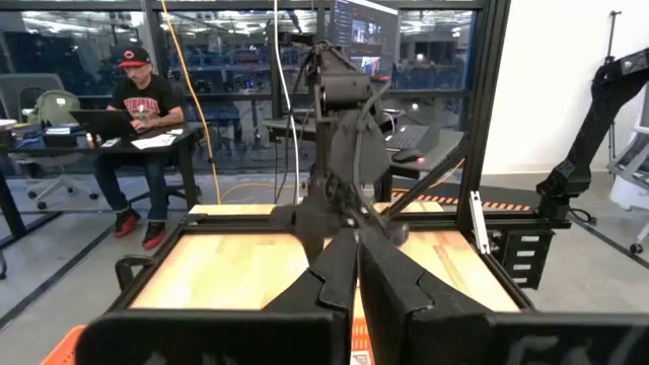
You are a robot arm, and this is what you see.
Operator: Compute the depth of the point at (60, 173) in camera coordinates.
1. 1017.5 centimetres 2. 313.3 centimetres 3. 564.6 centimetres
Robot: 2.
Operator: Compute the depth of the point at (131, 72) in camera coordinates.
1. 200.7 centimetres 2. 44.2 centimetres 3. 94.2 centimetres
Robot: 1.
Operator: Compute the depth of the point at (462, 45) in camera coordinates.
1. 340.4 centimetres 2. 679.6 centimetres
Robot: 1.
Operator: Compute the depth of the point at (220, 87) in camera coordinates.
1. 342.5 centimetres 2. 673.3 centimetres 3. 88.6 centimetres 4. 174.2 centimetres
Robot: 1.
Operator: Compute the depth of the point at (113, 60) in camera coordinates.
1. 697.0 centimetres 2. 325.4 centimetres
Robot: 2.
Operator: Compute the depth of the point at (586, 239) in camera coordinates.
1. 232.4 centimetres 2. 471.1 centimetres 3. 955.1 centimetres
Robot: 1.
